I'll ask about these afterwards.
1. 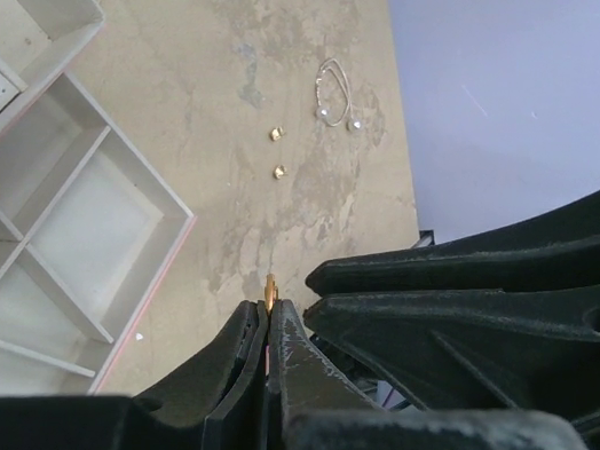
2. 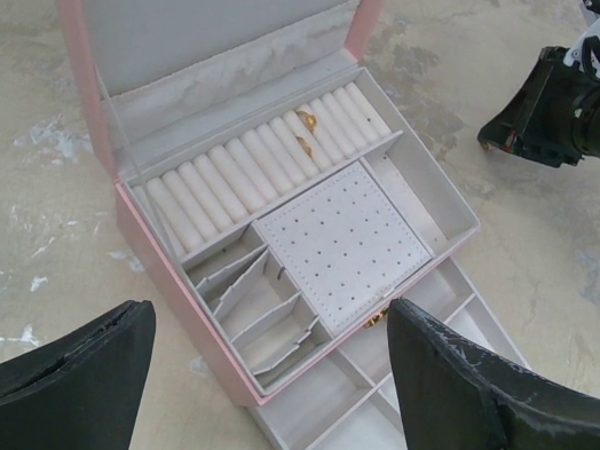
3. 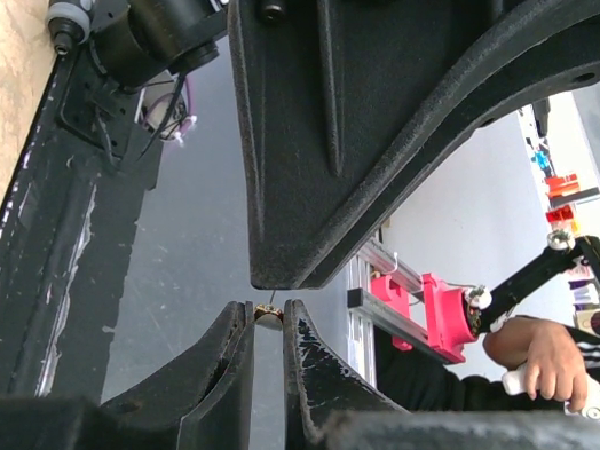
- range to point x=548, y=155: 2.775 metres
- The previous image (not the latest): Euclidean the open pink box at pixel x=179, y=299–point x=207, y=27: 0.174 metres
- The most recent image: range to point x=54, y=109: 0.423 metres
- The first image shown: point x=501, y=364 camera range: 0.150 metres
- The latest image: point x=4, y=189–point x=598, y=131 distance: 3.022 metres
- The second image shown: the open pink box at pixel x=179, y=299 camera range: 0.329 metres
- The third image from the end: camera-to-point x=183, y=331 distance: 0.364 metres
